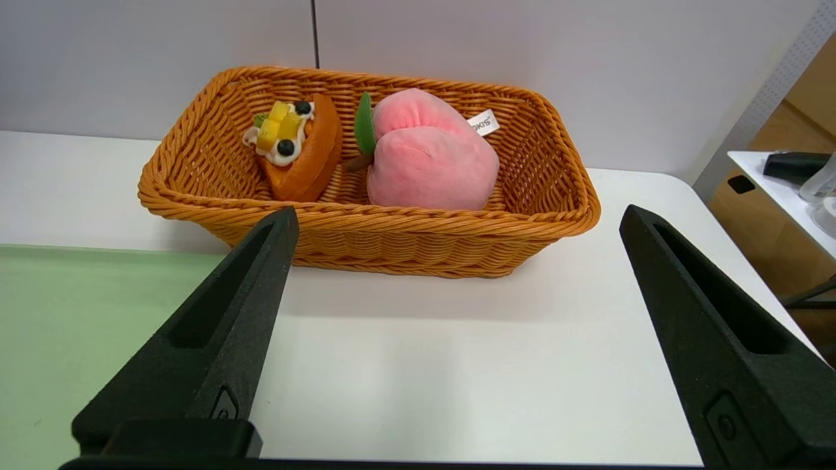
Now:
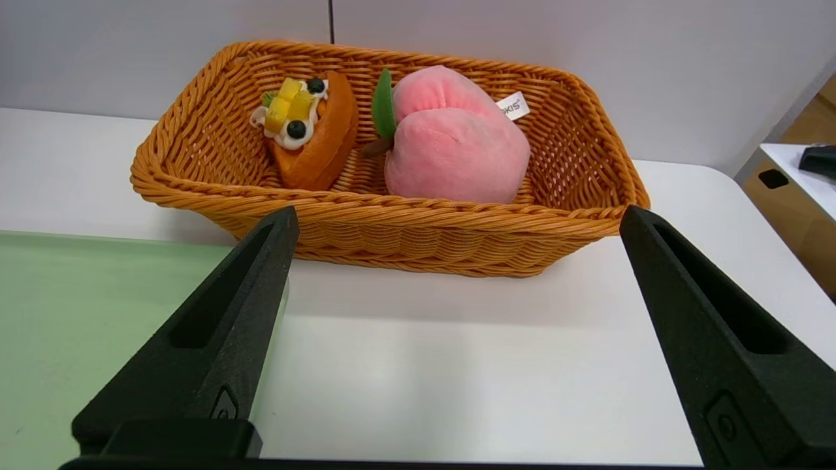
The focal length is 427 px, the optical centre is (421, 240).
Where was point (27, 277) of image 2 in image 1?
[38, 287]
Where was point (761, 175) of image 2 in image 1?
[730, 181]
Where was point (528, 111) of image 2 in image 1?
[497, 127]
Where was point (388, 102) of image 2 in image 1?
[369, 122]
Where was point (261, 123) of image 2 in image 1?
[253, 142]
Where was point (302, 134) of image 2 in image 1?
[291, 152]
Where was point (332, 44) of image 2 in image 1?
[317, 69]
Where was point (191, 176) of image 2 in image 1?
[191, 191]
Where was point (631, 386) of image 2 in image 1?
[592, 371]
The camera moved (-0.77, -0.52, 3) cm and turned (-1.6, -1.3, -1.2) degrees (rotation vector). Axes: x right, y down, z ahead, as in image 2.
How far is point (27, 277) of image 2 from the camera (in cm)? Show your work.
Match in image 1: (38, 287)
Lens distortion: small
With the camera's turn undone = (38, 287) rotated by (1.6, 1.3, 1.2) degrees = (55, 266)
Parallax in x = 55 - 27 = 28 px
Pixels from centre = 55 - 421 = -366 px
Depth = (focal length * move right - pixels from centre * move ahead) / parallax = (427 * (-0.77) - (-366) * 3) / 28 = (-328.79 - (-1098)) / 28 = 769.21 / 28 = 27.5 cm
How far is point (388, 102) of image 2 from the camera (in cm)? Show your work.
Match in image 1: (369, 122)
Lens distortion: small
With the camera's turn undone = (369, 122) rotated by (1.6, 1.3, 1.2) degrees = (381, 108)
Parallax in x = 381 - 388 = -7 px, too small to triangulate
Estimated depth: about 28.2 cm
